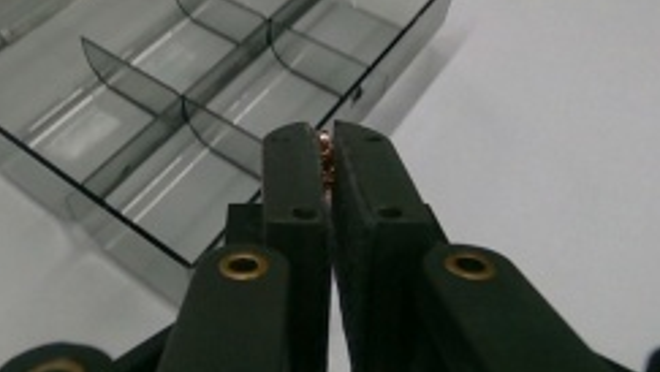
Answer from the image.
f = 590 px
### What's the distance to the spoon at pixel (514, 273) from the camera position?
I can't spot any spoon.

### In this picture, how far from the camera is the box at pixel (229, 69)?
25.8 centimeters

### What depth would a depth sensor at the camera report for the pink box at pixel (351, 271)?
I don't see a pink box.

